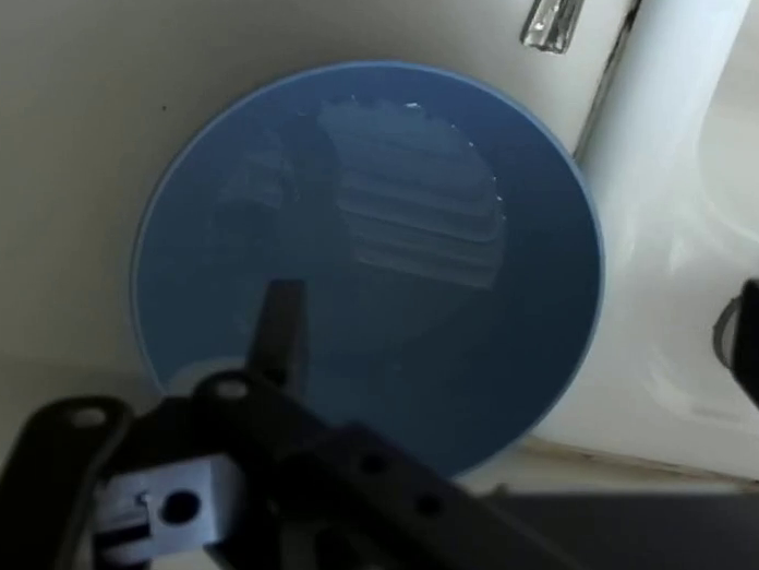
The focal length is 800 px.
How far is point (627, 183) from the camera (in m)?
0.35
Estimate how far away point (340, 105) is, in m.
0.32
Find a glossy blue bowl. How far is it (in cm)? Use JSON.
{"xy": [374, 182], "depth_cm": 33.3}
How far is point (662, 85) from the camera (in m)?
0.34
